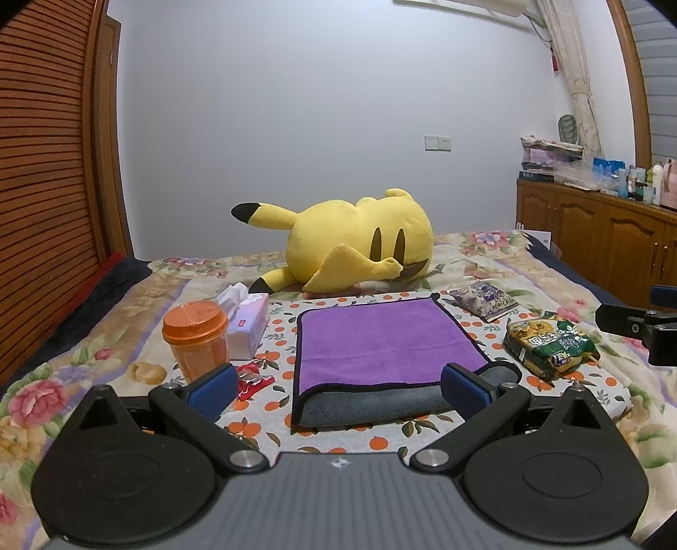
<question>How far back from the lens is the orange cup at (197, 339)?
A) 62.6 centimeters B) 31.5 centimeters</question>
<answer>B)</answer>
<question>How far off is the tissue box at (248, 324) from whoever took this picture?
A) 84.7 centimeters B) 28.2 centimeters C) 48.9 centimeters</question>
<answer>C)</answer>
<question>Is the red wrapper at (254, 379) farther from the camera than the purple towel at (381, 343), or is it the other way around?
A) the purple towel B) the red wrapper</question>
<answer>A)</answer>
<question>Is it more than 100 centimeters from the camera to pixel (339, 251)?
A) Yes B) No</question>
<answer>B)</answer>
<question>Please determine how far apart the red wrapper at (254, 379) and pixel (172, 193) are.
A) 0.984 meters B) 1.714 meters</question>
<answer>B)</answer>
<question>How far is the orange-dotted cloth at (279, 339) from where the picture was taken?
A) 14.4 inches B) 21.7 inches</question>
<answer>B)</answer>
